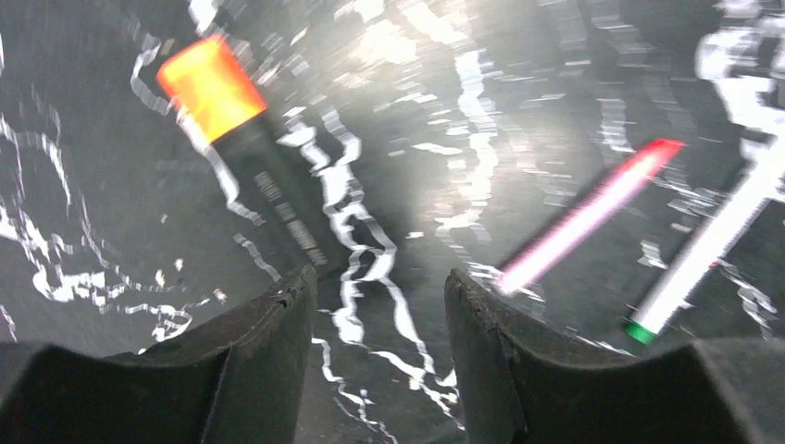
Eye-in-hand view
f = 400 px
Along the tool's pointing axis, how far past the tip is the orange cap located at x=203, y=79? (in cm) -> About 5.8 centimeters.
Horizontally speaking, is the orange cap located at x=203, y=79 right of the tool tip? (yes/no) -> no
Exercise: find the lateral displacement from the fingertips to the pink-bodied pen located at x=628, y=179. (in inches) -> I'd say 4.6 inches to the right.
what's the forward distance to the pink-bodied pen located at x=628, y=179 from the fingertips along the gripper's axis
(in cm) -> Looks like 5.4 centimeters.
